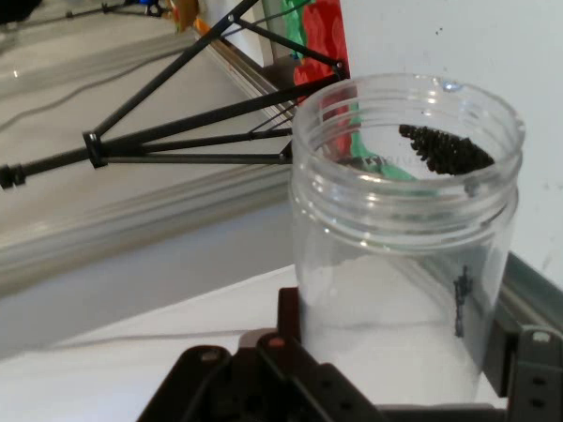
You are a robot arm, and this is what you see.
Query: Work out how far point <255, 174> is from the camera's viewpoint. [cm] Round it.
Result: 116 centimeters or so.
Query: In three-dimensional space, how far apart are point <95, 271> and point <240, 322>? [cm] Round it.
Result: Estimated: 36 centimeters.
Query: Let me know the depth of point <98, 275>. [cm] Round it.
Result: It's roughly 106 centimeters from the lens.
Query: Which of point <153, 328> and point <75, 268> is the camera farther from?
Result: I'd go with point <75, 268>.
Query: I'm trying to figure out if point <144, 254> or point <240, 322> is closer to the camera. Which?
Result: That would be point <240, 322>.
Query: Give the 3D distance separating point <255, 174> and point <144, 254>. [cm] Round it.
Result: About 27 centimeters.
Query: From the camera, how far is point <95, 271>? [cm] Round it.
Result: It's roughly 107 centimeters from the lens.
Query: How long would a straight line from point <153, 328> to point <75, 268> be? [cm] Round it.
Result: I'd say 29 centimeters.
